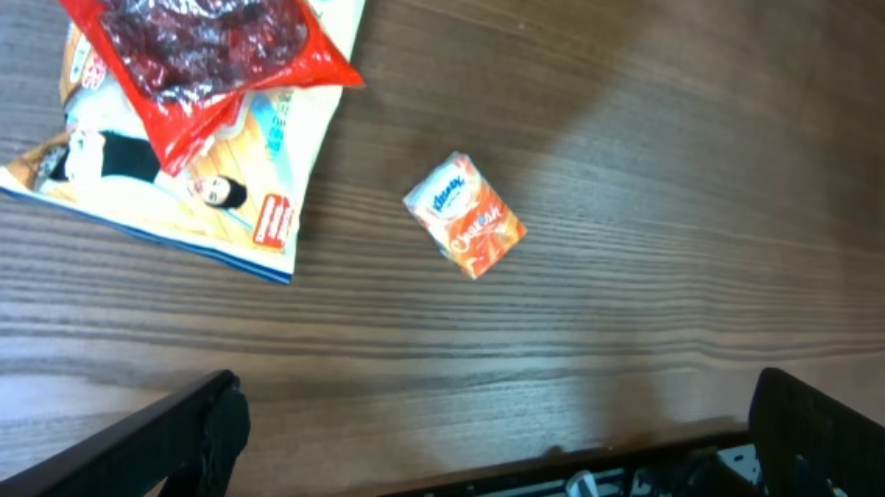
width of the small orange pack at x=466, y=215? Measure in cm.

5.1

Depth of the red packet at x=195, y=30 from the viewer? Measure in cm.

22.4

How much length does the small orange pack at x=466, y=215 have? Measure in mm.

75

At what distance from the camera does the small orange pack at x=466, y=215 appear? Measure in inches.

13.0

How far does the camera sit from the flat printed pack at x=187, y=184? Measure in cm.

24.3

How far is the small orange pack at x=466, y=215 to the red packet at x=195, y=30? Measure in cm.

17.7

